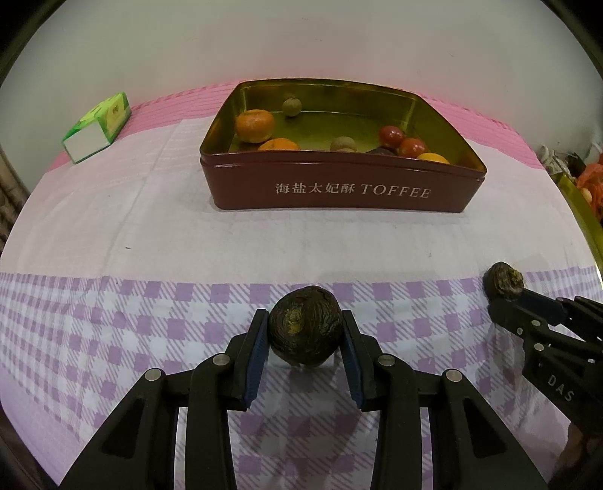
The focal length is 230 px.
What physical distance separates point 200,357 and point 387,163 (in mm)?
169

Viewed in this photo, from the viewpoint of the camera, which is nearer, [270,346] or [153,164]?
[270,346]

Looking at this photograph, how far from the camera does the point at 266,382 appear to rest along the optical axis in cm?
11.2

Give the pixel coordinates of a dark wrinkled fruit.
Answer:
(304, 324)

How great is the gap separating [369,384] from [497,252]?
0.633ft

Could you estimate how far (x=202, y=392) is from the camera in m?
0.058

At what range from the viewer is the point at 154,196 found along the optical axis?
18.2cm

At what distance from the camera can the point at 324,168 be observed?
14.4 cm

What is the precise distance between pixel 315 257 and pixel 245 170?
2.93 inches

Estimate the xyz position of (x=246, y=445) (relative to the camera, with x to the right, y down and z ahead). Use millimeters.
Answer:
(-30, 103, 92)

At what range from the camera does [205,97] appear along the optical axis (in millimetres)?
312

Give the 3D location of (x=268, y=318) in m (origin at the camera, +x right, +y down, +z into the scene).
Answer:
(-0.017, 0.032, 0.112)

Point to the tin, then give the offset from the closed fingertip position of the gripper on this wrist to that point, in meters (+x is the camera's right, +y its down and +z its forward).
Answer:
(340, 188), offset (0.027, -0.082, 0.029)

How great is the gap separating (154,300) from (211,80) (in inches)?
16.87

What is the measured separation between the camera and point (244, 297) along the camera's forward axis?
0.137 meters

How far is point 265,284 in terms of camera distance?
142 millimetres

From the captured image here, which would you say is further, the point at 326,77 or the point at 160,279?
the point at 326,77

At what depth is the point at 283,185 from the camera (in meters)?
0.155

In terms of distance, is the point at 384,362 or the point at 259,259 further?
the point at 259,259
